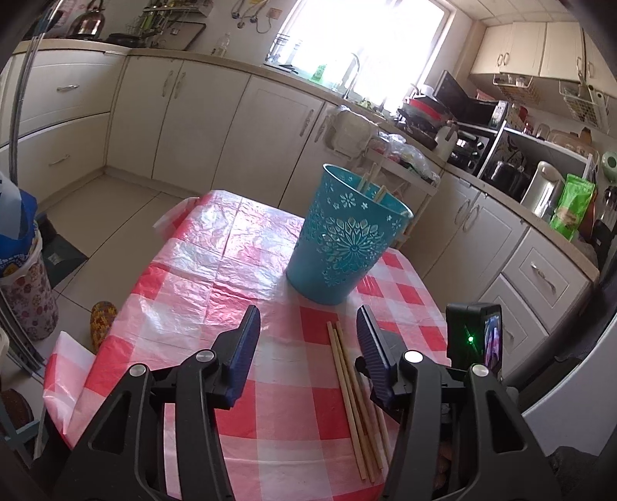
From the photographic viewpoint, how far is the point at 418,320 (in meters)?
0.379

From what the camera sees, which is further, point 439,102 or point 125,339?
point 439,102

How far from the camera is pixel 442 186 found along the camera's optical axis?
1122 millimetres

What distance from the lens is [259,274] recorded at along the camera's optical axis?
0.314 metres

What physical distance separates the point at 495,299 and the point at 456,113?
135.4 centimetres

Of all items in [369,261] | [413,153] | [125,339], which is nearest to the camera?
[125,339]

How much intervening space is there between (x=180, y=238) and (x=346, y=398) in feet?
0.937

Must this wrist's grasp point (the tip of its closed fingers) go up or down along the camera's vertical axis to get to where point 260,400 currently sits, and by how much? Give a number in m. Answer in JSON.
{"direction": "down", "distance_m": 0.094}

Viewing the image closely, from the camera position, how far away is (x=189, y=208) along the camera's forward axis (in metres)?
0.493

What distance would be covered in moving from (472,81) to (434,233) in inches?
56.58

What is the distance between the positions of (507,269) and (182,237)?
0.994 meters

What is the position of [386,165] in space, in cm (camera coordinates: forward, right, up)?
(86.4, 31.8, 33.7)

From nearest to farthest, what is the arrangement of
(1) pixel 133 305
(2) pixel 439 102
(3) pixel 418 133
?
(1) pixel 133 305 → (3) pixel 418 133 → (2) pixel 439 102

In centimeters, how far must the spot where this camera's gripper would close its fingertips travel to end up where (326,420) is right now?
13.1

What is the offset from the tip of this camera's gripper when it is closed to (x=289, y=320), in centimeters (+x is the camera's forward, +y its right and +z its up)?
(14.0, -2.1, -4.7)

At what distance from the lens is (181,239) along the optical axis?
0.966 ft

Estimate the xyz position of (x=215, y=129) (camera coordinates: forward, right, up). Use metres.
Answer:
(0.984, -0.444, 0.589)

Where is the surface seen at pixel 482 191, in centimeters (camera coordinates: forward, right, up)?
(84.5, 80.4, 27.2)

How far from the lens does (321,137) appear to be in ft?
3.432

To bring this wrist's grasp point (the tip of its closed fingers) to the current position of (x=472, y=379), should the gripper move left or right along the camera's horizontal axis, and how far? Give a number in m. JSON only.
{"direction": "right", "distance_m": 0.058}

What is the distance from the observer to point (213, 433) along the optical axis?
0.148 ft

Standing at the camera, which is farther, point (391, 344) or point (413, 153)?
point (413, 153)

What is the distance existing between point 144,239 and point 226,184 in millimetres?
515

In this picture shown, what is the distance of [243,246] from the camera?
1.148 ft

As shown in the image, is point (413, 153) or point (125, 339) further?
point (413, 153)

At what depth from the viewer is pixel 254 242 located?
1.217 ft

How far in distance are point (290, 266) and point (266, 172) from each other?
915 mm
